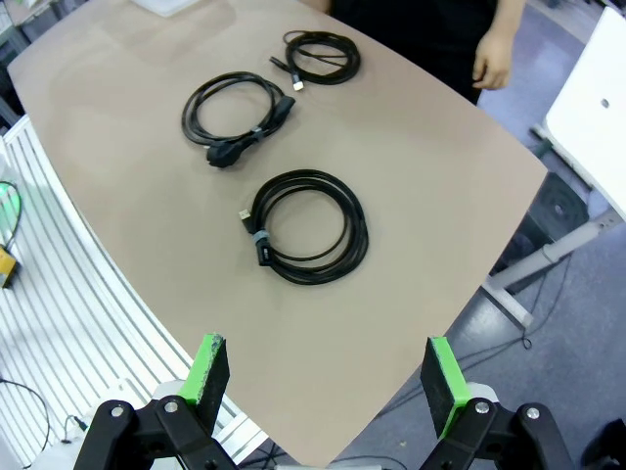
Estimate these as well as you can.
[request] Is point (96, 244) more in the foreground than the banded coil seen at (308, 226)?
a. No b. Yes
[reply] a
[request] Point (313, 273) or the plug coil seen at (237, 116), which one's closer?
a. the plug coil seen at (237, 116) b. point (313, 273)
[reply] b
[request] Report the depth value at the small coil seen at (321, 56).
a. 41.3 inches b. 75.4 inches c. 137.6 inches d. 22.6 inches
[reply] d
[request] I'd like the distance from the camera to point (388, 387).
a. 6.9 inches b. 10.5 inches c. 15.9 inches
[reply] c
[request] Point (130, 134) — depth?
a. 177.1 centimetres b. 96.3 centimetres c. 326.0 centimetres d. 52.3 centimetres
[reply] d
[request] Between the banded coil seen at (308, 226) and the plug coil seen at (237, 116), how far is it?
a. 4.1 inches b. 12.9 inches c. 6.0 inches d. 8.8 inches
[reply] d
